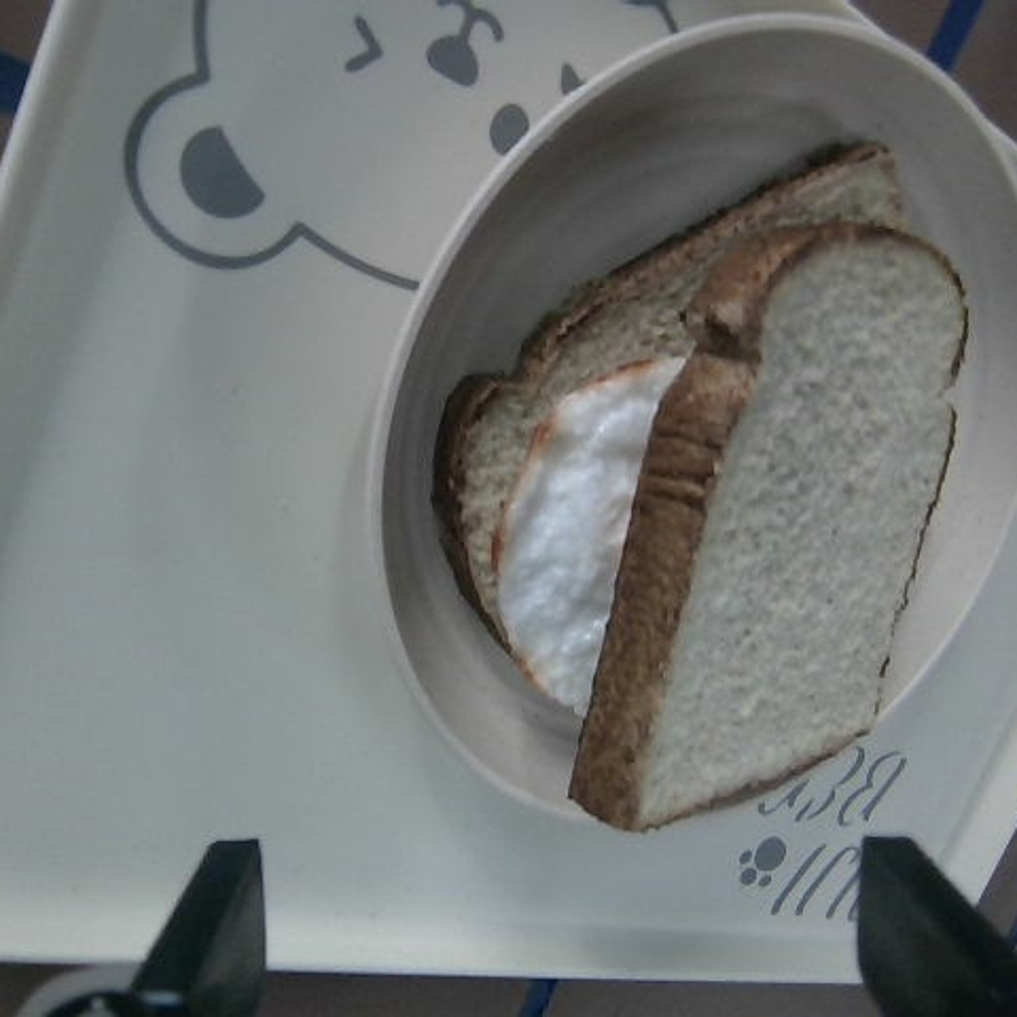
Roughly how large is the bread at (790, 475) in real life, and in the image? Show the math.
Actual span ≈ 13.1 cm
Edge pixels: (709, 803), (853, 226)
Apparent span = sqrt((853 - 709)^2 + (803 - 226)^2) = 595 px
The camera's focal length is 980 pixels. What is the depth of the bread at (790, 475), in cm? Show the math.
Distance from the camera = focal length * actual span / apparent span = 980 * 13.1 / 595 = 21.6 cm
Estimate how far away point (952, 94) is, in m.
0.221
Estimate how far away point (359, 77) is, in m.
0.197
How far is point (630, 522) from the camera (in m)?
0.215
